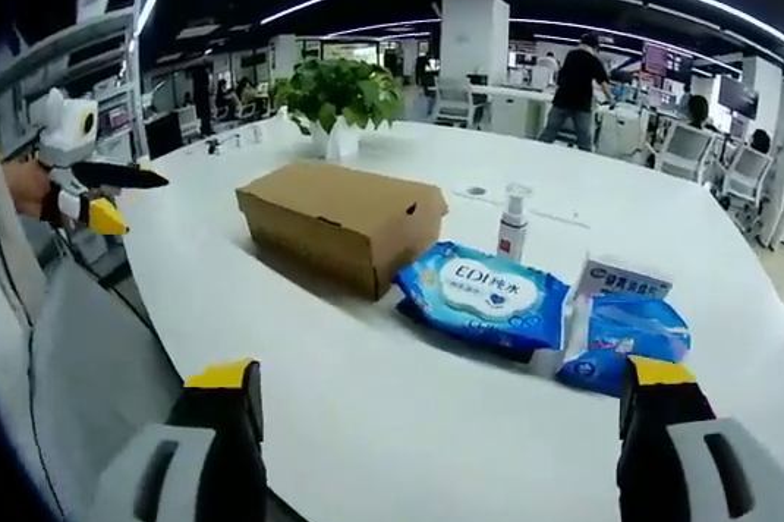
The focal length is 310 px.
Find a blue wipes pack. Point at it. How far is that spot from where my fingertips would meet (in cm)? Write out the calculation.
Where the fingertips would meet: pixel (465, 355), depth ≈ 12.8 cm
Blue wipes pack: pixel (478, 296), depth ≈ 31.1 cm
Ahead = object depth - fingertip depth = 31.1 - 12.8 = 18.3 cm
Right of the fingertips ≈ 2.9 cm
Down from the fingertips ≈ 1.4 cm
Straight-line distance = sqrt(ahead^2 + right^2 + down^2) = sqrt(18.3^2 + 2.9^2 + 1.4^2) = 18.6 cm
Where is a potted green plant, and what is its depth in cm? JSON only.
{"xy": [339, 96], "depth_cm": 72.1}
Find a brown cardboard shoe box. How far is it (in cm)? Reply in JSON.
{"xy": [358, 226], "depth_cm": 32.4}
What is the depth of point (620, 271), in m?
0.312
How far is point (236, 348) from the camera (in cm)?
27.0
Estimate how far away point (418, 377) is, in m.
0.265
